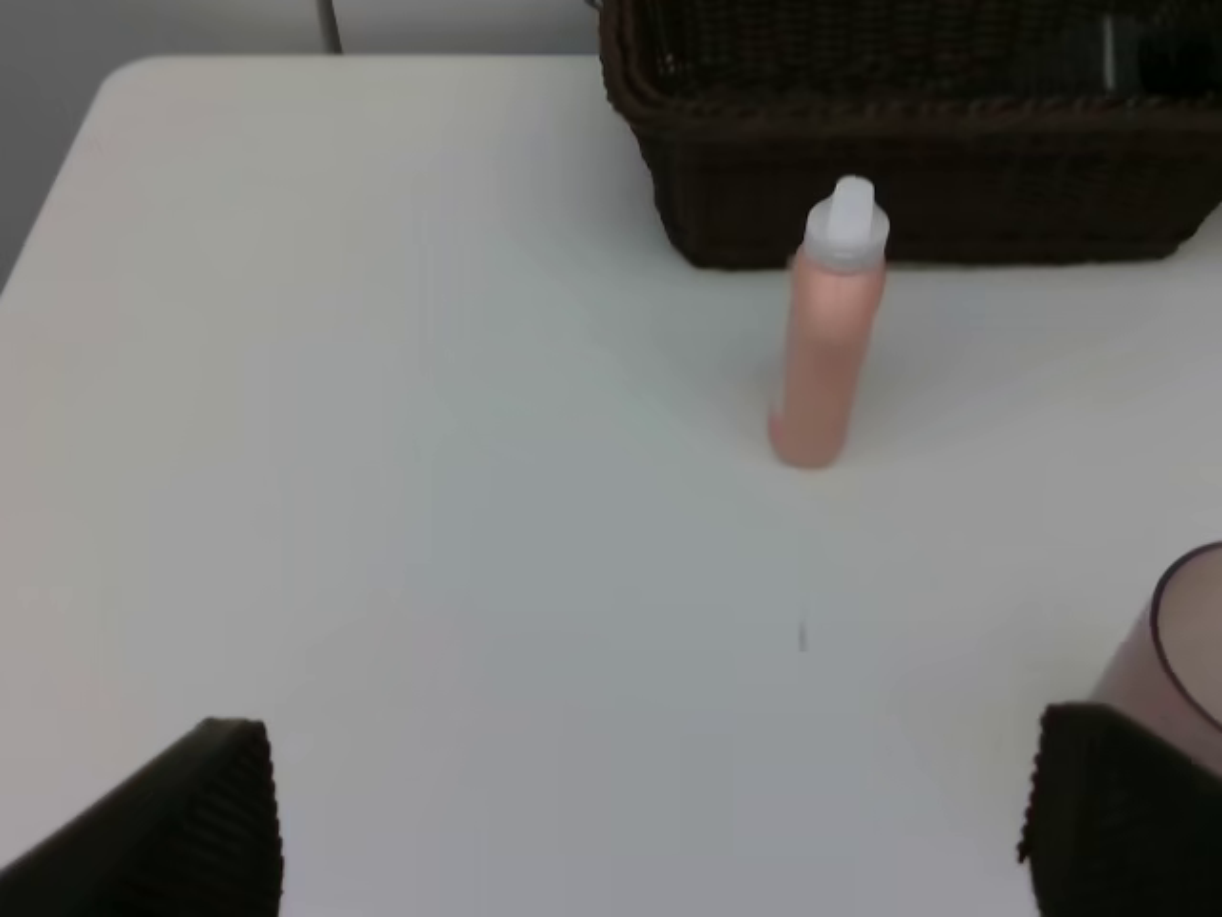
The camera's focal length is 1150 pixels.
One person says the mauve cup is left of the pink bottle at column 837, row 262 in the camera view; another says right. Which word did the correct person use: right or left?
right

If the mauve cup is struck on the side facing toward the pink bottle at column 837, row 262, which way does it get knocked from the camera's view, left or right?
right

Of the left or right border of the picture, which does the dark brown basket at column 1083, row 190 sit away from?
left

